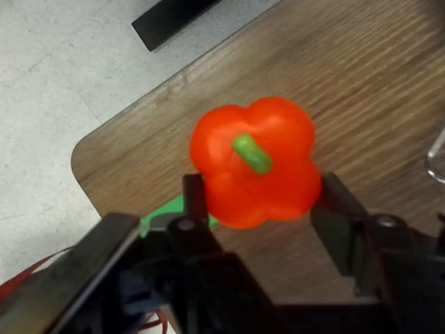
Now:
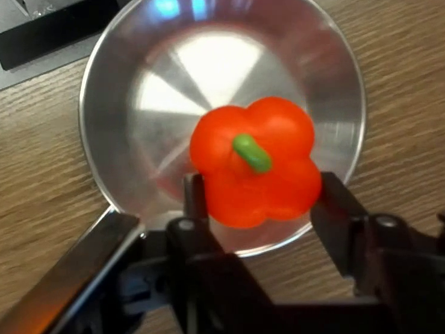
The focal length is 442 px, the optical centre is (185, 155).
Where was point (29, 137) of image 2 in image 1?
[373, 7]
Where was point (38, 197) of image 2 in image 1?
[394, 66]
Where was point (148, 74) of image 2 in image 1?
out of view
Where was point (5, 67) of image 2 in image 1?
[149, 48]
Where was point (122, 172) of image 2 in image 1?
out of view
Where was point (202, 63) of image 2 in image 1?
out of view
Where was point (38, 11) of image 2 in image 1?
out of view
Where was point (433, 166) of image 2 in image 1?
out of view
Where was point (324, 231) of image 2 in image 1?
on the gripper
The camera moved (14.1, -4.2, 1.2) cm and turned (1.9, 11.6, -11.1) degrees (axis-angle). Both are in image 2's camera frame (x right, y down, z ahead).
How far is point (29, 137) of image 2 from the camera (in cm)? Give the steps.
Match in image 1: (373, 7)
Lens distortion: small
With the camera's turn undone = (373, 7) rotated by (-1.9, -11.6, 11.1) degrees = (295, 60)
Shift in x = 295 - 29 = 266 px
Pixels from centre = 295 - 185 = 110 px
Depth = (focal length * move right - pixels from centre * move ahead) / shift = (442 * 14.1 - 110 * 1.2) / 266 = (6232.2 - 132) / 266 = 6100.2 / 266 = 22.9 cm
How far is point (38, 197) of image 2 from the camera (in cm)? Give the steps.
Match in image 1: (394, 66)
Lens distortion: small
With the camera's turn undone = (394, 66) rotated by (-1.9, -11.6, 11.1) degrees = (303, 117)
Shift in x = 303 - 38 = 265 px
Pixels from centre = 303 - 185 = 118 px
Depth = (focal length * move right - pixels from centre * move ahead) / shift = (442 * 14.1 - 118 * 1.2) / 265 = (6232.2 - 141.6) / 265 = 6090.6 / 265 = 23.0 cm
